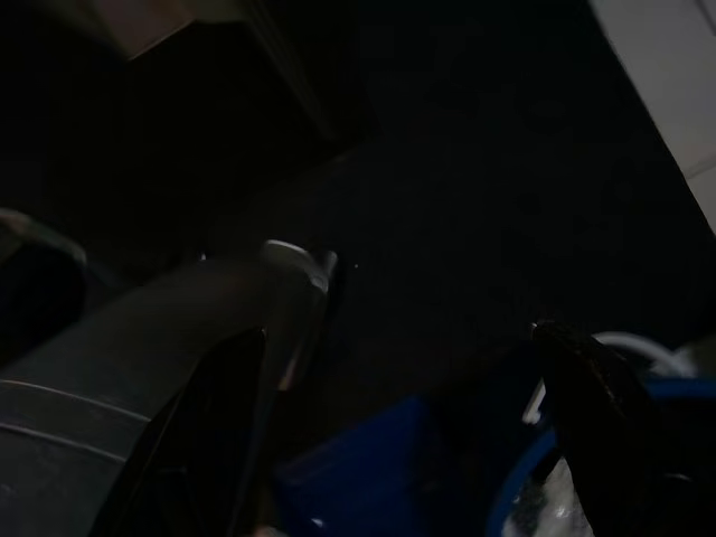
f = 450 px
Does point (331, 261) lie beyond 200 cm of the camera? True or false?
false

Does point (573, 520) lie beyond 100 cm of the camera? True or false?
false

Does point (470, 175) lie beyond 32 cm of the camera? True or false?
true

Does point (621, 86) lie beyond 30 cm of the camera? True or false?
true

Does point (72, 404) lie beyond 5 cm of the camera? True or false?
true

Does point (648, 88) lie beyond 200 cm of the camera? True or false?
false

